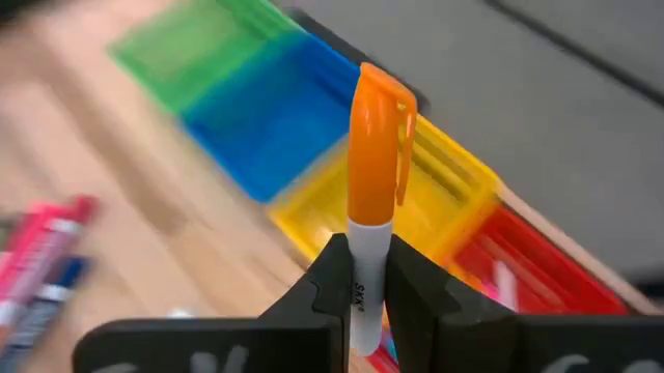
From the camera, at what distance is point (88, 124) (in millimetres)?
359

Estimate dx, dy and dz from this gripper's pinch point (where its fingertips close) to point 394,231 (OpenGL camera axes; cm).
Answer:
(4.5, -2.1, -19.7)

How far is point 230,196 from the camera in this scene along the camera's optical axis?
32.6cm

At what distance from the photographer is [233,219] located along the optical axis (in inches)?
12.49

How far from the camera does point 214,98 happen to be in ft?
0.986

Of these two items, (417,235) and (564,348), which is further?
(417,235)

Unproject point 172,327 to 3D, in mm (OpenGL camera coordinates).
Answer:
(-17, -15, -35)

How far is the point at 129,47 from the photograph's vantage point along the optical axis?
0.330 m

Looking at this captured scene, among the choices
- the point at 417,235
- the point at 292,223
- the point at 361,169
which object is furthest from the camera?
the point at 417,235

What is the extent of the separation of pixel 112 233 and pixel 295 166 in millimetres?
182

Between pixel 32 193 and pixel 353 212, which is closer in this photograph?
pixel 353 212

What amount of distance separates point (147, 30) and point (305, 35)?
0.159 metres

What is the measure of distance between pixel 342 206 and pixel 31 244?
0.277 meters

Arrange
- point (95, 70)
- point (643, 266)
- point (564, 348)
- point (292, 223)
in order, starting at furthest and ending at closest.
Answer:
point (95, 70) > point (643, 266) > point (292, 223) > point (564, 348)

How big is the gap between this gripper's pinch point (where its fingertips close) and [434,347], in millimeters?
51

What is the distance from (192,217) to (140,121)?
131 millimetres

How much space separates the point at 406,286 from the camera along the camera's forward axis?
0.244 feet

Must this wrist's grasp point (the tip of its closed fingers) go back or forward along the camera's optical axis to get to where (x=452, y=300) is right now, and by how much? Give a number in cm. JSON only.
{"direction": "back", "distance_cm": 4.5}

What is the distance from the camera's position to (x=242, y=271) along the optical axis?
0.978 feet

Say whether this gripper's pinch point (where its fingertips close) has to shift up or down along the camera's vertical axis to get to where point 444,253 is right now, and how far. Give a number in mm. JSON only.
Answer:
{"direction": "down", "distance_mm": 30}

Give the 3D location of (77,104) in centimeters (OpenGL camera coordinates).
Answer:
(-28.4, 9.3, -37.0)

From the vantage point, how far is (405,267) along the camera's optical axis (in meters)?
0.080

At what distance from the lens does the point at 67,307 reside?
28.7cm

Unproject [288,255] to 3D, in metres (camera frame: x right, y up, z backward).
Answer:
(-0.040, -0.061, -0.304)

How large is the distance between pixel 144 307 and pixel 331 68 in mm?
276

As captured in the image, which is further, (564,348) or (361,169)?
(361,169)

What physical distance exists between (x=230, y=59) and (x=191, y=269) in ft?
0.780
